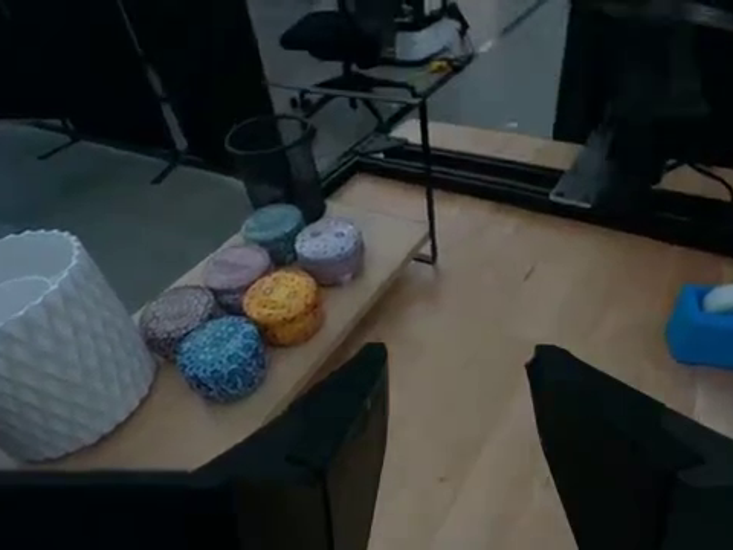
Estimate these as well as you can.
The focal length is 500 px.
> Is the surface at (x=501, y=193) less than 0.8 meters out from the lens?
Yes
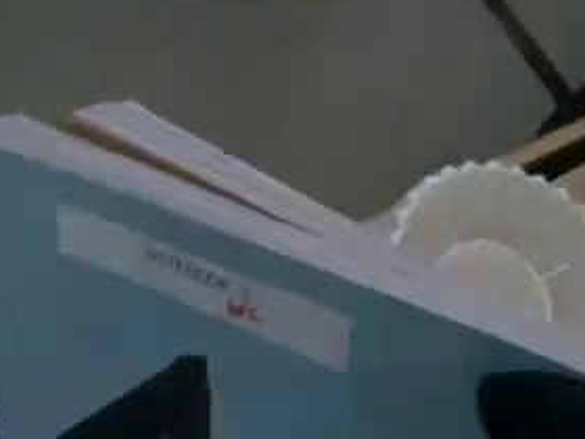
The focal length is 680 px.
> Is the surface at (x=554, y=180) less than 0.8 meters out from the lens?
Yes
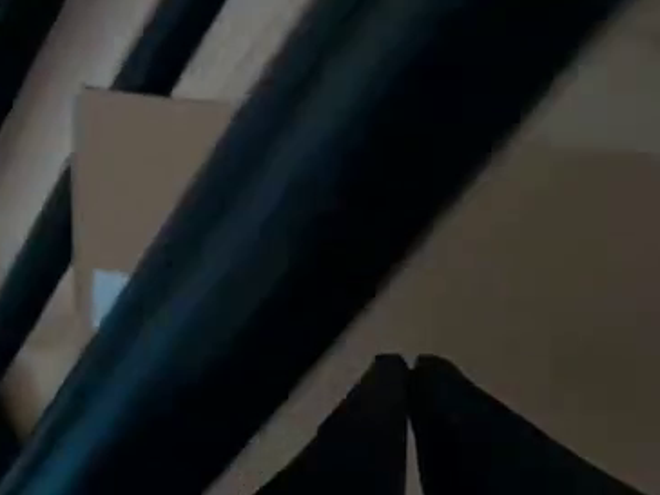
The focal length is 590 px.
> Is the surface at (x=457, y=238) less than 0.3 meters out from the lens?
Yes
